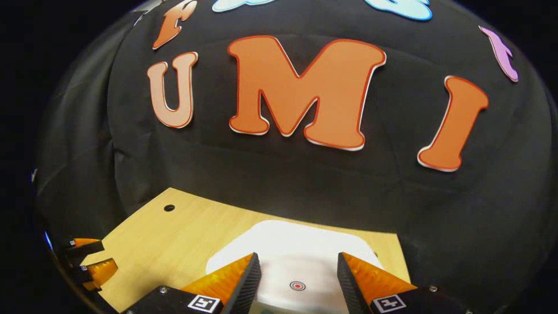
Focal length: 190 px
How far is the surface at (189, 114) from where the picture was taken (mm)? I'd estimate 484 mm.
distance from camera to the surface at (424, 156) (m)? 0.330 m or so.
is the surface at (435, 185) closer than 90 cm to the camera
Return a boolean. True
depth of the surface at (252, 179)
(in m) Close to 0.530 m.
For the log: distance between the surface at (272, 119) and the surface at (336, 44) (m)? Roughly 0.236 m in a straight line.
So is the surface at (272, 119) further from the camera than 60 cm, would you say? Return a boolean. False
